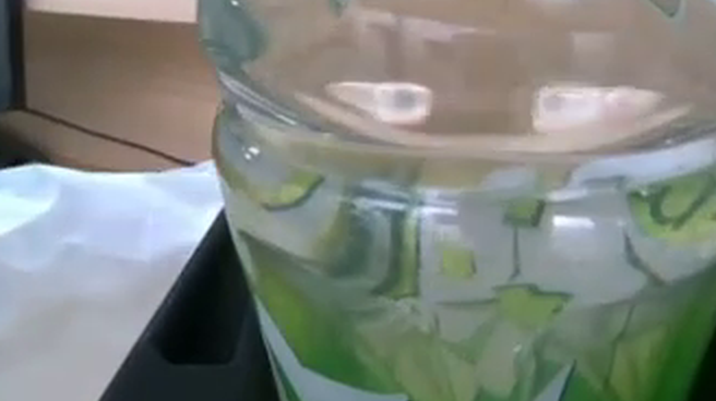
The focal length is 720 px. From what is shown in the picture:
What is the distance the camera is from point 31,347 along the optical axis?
0.821 ft

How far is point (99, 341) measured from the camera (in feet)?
0.886

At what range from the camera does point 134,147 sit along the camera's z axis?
0.645 m

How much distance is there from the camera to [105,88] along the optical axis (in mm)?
648

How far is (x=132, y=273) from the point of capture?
0.268 metres

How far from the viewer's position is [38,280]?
0.788ft

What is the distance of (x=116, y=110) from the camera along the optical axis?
25.62 inches

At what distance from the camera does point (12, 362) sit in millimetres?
245
